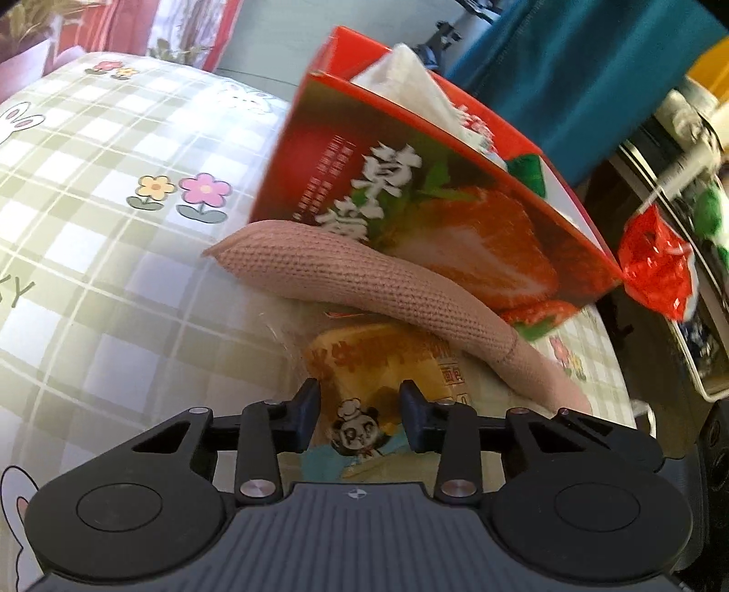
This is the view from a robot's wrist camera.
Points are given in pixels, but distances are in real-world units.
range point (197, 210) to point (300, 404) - 17.4 cm
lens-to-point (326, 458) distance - 13.6 cm
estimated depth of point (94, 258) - 15.6 cm
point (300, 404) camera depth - 10.8 cm
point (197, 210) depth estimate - 21.4 cm
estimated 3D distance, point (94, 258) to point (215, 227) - 8.7 cm
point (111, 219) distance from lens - 17.4 cm
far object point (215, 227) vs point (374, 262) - point (215, 227)
